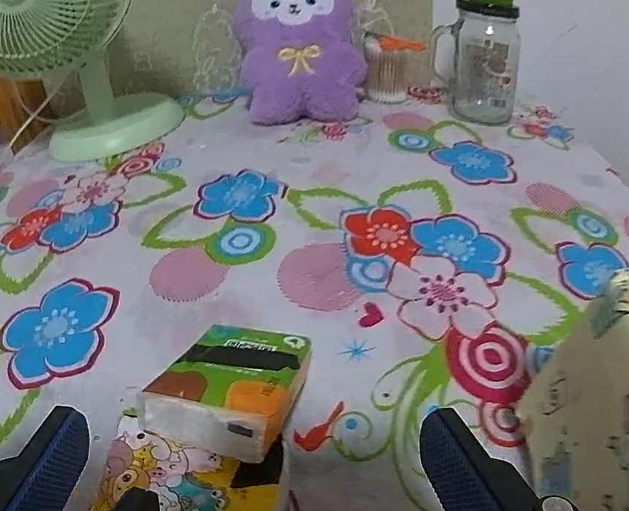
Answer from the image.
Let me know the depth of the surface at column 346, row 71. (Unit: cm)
46.6 centimeters.
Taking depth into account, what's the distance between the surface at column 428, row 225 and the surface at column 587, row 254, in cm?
12.7 centimeters.
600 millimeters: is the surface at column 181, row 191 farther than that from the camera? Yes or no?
No.
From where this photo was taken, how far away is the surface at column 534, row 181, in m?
0.381 meters.
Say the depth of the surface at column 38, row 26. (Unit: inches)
12.6 inches.
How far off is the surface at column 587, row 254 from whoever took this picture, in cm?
29.9 centimeters.
